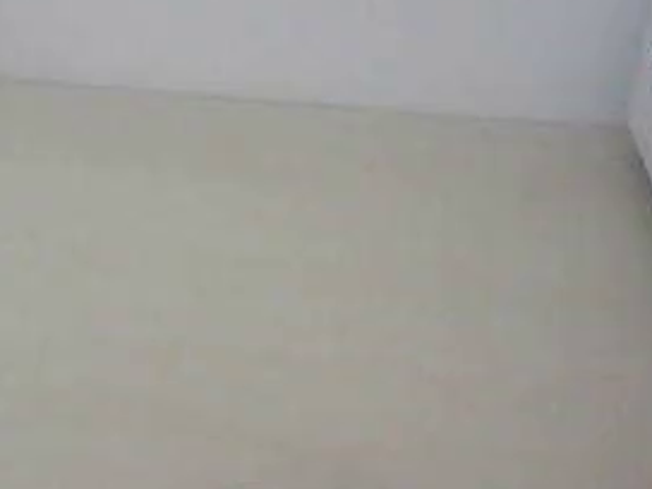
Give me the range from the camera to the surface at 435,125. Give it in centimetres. Around 66.8 cm.
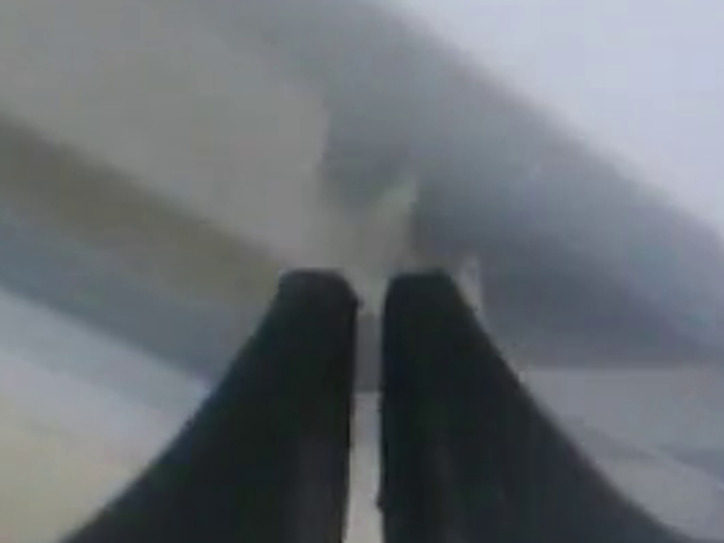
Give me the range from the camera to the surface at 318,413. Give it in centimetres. Around 9.4 cm.
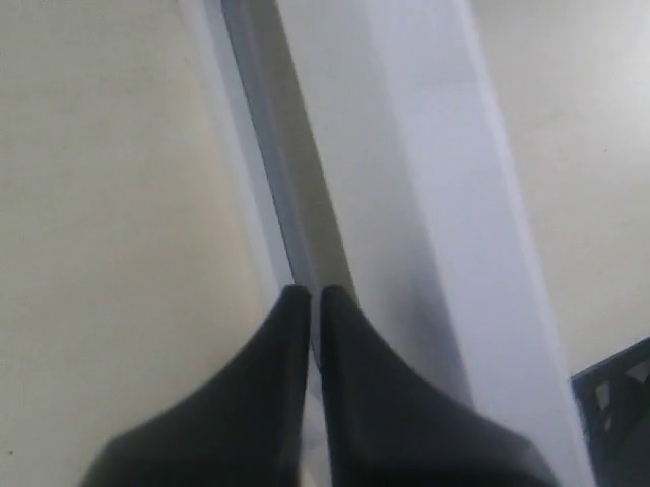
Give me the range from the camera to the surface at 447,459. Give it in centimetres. Around 5.5 cm.
